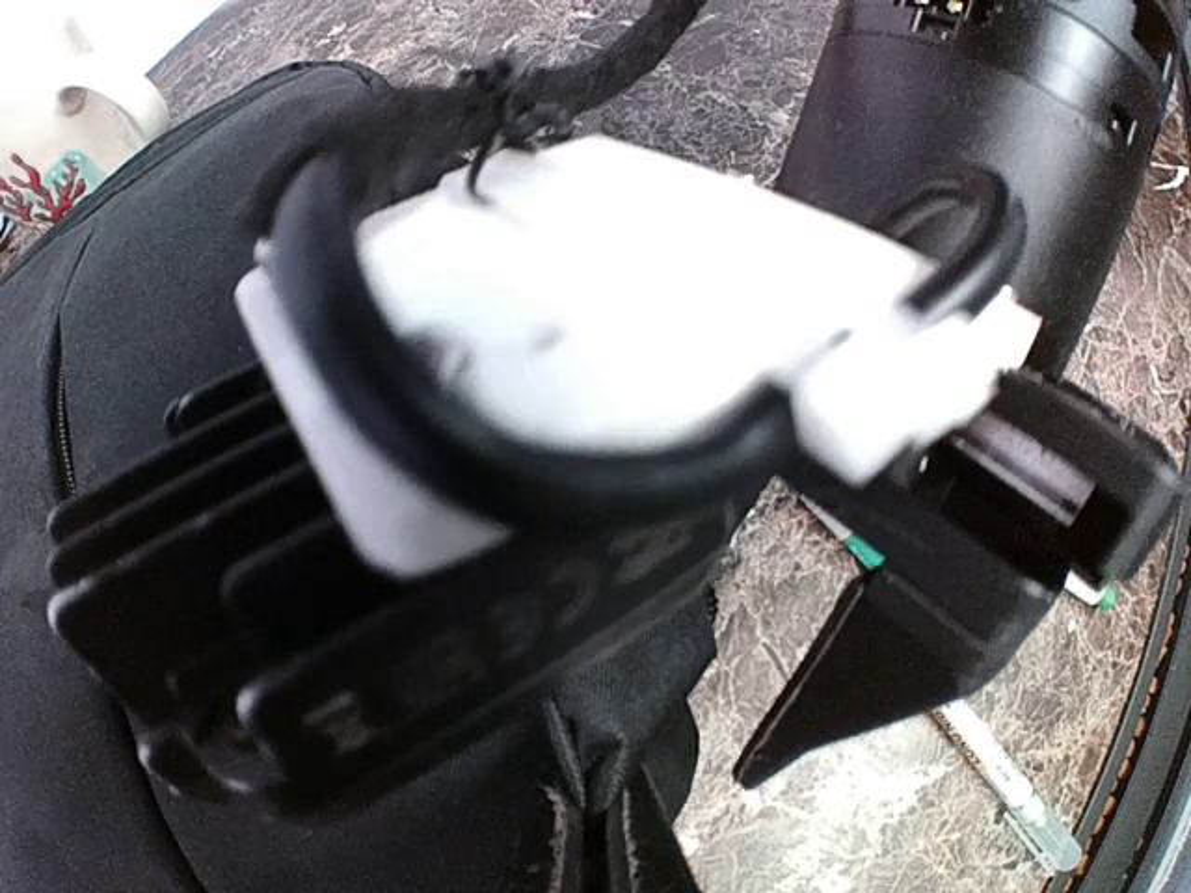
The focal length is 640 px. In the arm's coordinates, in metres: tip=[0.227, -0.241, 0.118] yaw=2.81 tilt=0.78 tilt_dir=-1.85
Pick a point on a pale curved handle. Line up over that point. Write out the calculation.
Pale curved handle: pixel (131, 92)
Spot straight below the gripper: (613, 733)
Gap right in the image ≈ -0.172 m
Gap up in the image ≈ 0.211 m
Image right, in the arm's axes = (cos(yaw), sin(yaw)) = (cos(2.81), sin(2.81)) = (-0.946, 0.326)
Image up, in the arm's axes = (-sin(yaw), cos(yaw)) = (-0.326, -0.946)
Move = gap right × image right + gap up × image up = -0.172 × (-0.946, 0.326) + 0.211 × (-0.326, -0.946) = (0.094, -0.256) m
New position = tip + move = (0.227, -0.241) + (0.094, -0.256) = (0.321, -0.497) m
Distance to move = √(0.094² + (-0.256)²) = 0.273 m
Lined up before the move (within 0.02 m)? 0.273 ≥ 0.02, so no
